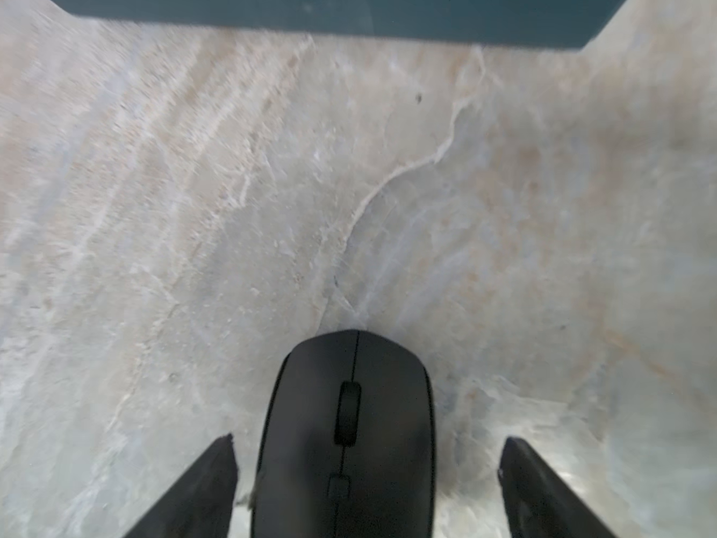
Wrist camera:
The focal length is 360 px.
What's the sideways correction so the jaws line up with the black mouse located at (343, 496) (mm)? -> Left 11 mm
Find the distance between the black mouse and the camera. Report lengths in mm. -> Approximately 106 mm
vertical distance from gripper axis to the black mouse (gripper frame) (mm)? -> Down 19 mm
